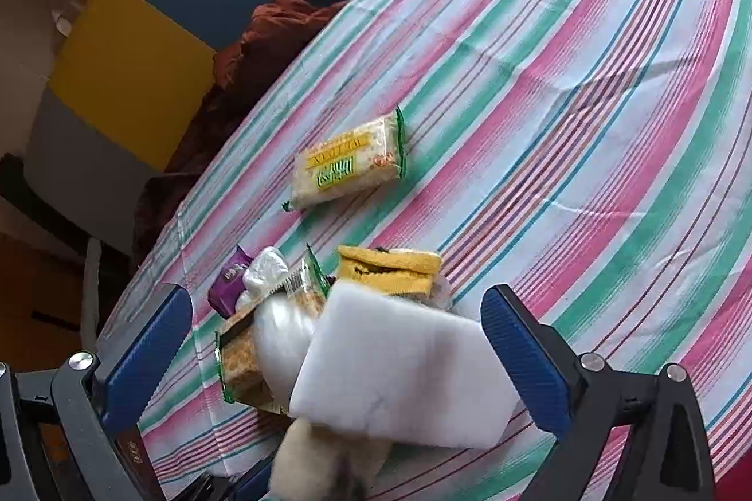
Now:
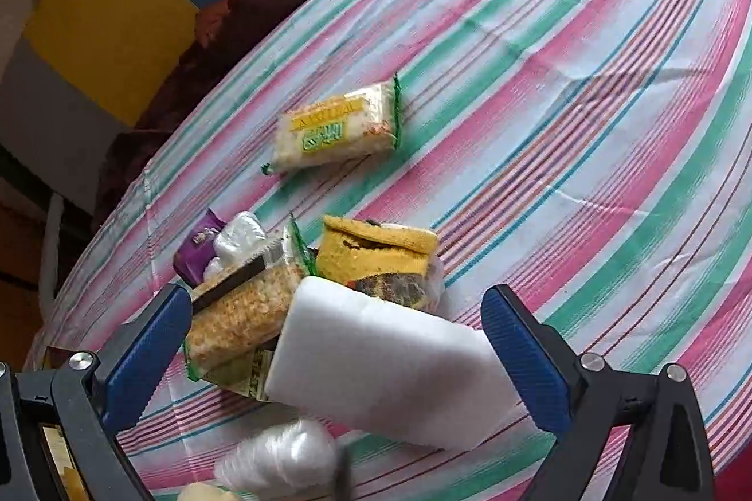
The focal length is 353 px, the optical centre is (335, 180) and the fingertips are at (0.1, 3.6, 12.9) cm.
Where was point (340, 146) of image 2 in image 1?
[351, 180]
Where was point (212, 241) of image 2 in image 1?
[242, 276]
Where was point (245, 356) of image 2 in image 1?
[274, 378]
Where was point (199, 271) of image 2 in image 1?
[231, 304]
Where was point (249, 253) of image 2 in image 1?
[273, 285]
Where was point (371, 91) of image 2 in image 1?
[376, 125]
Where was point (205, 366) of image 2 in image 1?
[239, 388]
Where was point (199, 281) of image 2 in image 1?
[231, 312]
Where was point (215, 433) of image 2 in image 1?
[252, 452]
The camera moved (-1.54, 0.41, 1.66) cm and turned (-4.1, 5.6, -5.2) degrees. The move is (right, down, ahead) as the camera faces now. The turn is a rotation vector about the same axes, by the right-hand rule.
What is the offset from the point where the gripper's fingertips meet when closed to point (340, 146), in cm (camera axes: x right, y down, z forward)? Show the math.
In image 1: (351, 180)
Lens distortion: small
Corrected for the turn = (351, 180) rotated by (4.1, -5.6, 5.2) degrees = (318, 155)
Shift in x = 318 − 340 = -22 px
Pixels from centre = 318 − 335 = -17 px
Depth = (focal length × move right − pixels from centre × move ahead) / shift = (353 × (-1.54) − (-17) × 1.66) / (-22) = (-543.62 − (-28.22)) / (-22) = -515.4 / (-22) = 23.4 cm
Right of the camera = (x − centre x) × depth / focal length = (340 − 335) × 23.4 / 353 = 0.3 cm
Down from the camera = (y − centre y) × depth / focal length = (146 − 180) × 23.4 / 353 = -2.3 cm
From the fingertips = (right, down, depth) − fingertips = (0.3, -2.3, 23.4) − (0.1, 3.6, 12.9) = (0.2, -5.9, 10.5) cm
Would the fingertips close on that exact spot? no
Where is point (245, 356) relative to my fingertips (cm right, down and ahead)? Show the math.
In image 1: (274, 378)
Lens distortion: large, but it mostly cancels out here
Corrected for the turn = (274, 378) rotated by (4.1, -5.6, 5.2) degrees = (224, 343)
Shift in x = 224 − 245 = -21 px
Pixels from centre = 224 − 335 = -111 px
Depth = (focal length × move right − pixels from centre × move ahead) / shift = (353 × (-1.54) − (-111) × 1.66) / (-21) = (-543.62 − (-184.26)) / (-21) = -359.36 / (-21) = 17.1 cm
Right of the camera ≈ -4.9 cm
Down from the camera ≈ 9.6 cm
From the fingertips = (right, down, depth) − fingertips = (-4.9, 9.6, 17.1) − (0.1, 3.6, 12.9) = (-5.0, 6.0, 4.2) cm
Would the fingertips close on that exact spot? no
